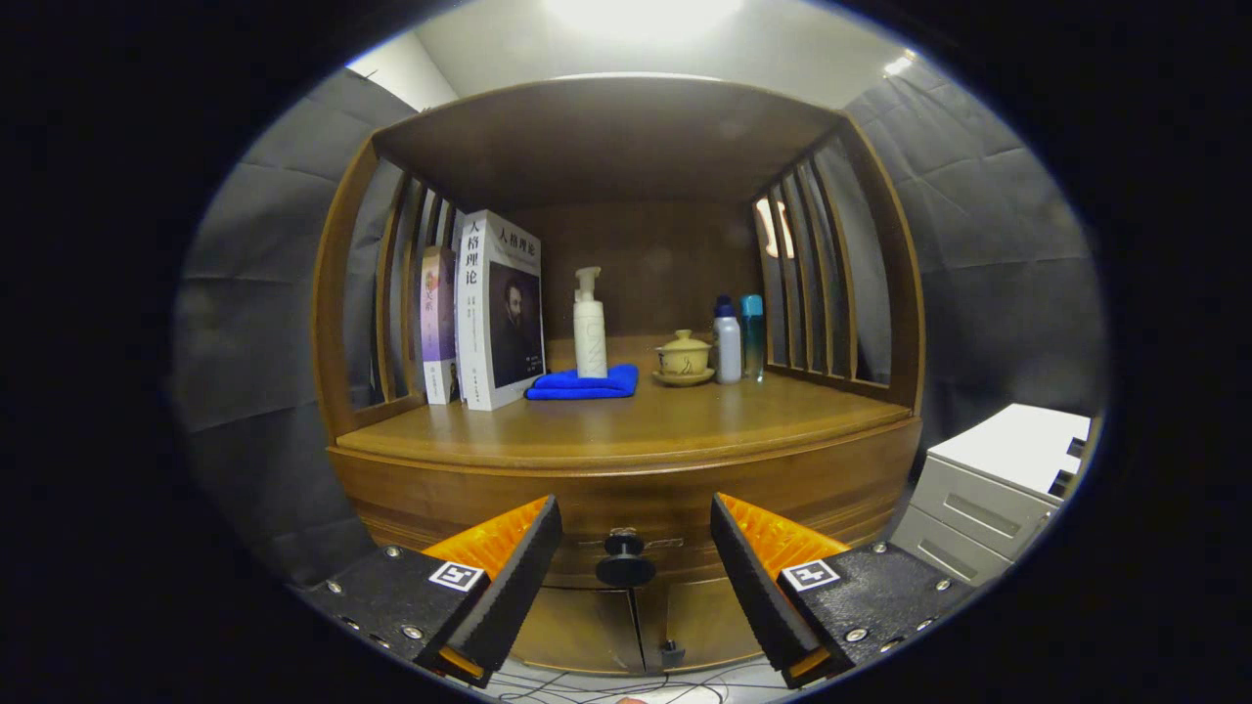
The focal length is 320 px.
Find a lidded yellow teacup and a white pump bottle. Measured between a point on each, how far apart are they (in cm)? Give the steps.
Lidded yellow teacup: pixel (685, 358), depth ≈ 49.7 cm
White pump bottle: pixel (588, 328), depth ≈ 53.8 cm
Gap in the image plane ≈ 16.9 cm
Depth gap = 53.8 - 49.7 = 4.1 cm
Distance = sqrt(gap in the image plane^2 + depth gap^2) = sqrt(16.9^2 + 4.1^2) = 17.4 cm
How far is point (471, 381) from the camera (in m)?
0.381
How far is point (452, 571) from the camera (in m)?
0.067
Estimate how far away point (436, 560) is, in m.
0.070
